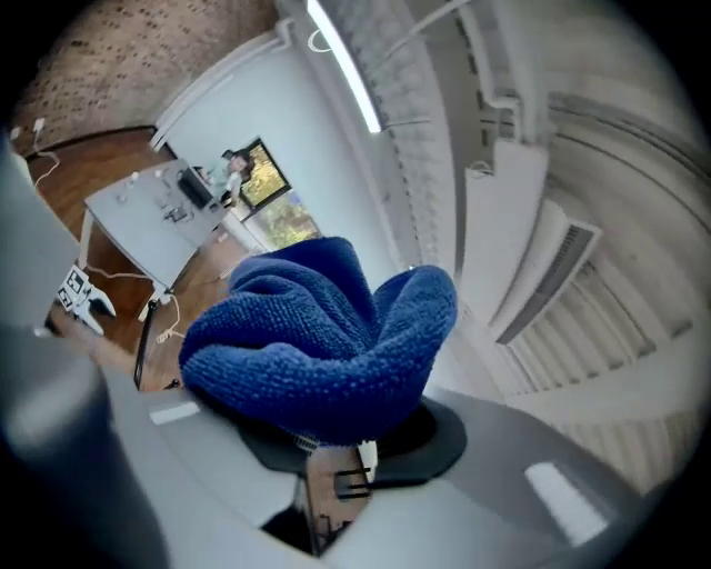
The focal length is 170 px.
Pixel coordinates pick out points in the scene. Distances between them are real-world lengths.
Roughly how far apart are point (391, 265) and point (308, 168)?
2.750m

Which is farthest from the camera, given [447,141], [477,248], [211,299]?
[211,299]

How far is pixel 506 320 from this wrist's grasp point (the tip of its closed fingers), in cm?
152.4

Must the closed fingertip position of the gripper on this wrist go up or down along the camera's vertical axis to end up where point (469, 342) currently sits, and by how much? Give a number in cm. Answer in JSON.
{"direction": "down", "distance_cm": 117.9}

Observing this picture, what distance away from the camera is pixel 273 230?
3.131m

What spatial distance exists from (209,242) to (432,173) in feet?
10.304

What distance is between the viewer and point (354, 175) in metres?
2.492

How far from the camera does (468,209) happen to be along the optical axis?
0.970 meters

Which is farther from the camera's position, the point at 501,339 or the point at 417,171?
the point at 417,171

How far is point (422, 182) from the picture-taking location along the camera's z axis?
6.479ft

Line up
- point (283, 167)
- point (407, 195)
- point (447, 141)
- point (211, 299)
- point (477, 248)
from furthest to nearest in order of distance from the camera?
point (407, 195)
point (283, 167)
point (211, 299)
point (477, 248)
point (447, 141)

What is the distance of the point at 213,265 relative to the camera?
194.2 cm

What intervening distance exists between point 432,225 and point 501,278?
1.628 m

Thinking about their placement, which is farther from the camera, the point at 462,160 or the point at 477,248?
the point at 477,248

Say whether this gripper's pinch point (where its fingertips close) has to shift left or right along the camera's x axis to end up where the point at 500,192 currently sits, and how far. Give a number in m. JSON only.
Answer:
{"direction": "right", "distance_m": 0.739}

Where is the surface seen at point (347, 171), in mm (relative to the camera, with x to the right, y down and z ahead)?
(-142, -1740, 2430)

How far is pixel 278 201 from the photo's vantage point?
2748 mm

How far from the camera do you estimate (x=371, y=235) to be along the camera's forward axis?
3348mm

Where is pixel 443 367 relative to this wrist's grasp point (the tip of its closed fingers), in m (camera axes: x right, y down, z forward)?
(1.698, 1.638, 2.697)

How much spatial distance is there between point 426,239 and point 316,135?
2.501 m

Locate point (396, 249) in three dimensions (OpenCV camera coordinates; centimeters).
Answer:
(69.5, -52.4, 284.0)

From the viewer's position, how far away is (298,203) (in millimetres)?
2827

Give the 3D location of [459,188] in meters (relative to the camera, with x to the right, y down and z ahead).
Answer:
(0.748, -0.661, 1.014)

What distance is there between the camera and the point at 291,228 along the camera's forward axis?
3.158 m

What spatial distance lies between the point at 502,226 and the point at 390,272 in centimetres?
346.3

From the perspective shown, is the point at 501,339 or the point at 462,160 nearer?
the point at 462,160

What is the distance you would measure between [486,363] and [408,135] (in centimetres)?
365.8
